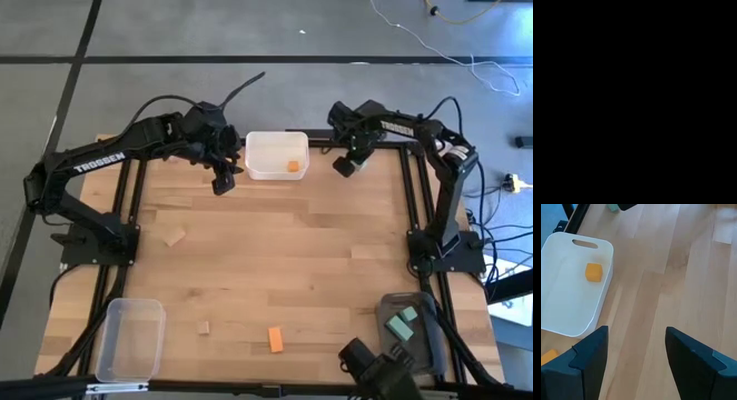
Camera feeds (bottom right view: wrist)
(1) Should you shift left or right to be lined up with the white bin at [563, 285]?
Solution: For the white bin at [563, 285], it's left.
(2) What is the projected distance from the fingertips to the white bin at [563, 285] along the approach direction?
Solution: About 30.6 cm, forward only.
